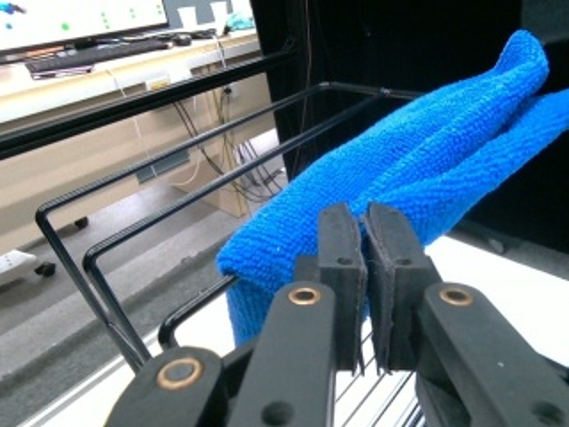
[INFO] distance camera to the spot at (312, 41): 1273 mm
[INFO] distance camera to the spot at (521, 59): 160 mm
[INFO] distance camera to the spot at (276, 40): 1276 mm
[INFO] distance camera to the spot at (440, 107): 158 mm
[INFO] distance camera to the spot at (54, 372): 1202 mm
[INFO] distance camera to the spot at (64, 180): 1246 mm
